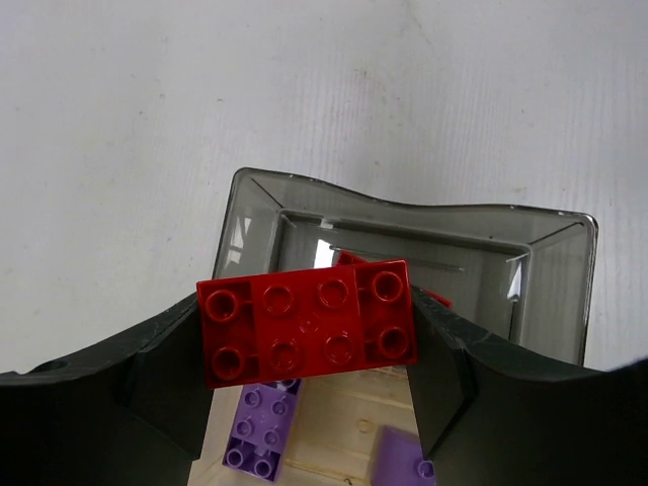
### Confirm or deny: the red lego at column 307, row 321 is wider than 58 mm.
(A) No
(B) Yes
A

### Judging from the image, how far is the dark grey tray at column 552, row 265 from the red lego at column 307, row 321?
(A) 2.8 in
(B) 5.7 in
B

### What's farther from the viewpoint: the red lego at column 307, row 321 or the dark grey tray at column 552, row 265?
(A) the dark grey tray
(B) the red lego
A

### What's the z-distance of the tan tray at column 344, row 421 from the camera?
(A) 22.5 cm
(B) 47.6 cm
A

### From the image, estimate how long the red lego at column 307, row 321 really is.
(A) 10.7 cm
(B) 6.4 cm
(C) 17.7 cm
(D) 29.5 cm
B

